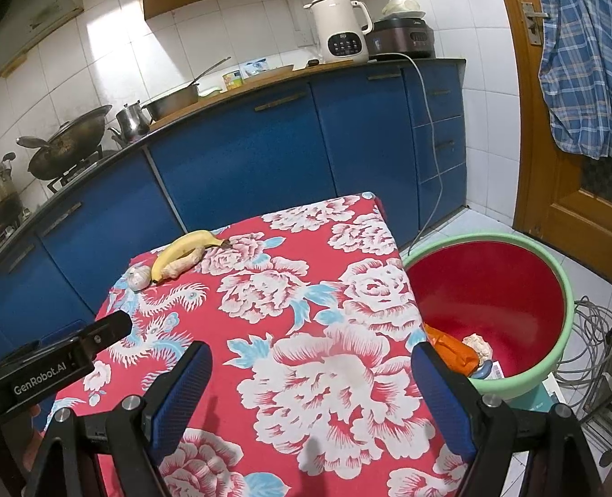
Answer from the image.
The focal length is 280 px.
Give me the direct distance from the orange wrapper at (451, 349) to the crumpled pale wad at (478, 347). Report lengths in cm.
7.8 centimetres
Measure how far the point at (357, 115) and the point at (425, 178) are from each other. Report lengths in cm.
44.2 centimetres
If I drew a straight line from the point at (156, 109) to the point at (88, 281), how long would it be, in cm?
57.4 centimetres
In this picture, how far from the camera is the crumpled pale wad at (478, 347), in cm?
40.8 centimetres
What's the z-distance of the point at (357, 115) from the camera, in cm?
79.4 centimetres
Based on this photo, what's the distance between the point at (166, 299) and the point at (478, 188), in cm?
139.1 centimetres
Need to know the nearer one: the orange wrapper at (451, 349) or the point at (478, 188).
The orange wrapper at (451, 349)
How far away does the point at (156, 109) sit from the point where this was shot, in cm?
74.0 centimetres
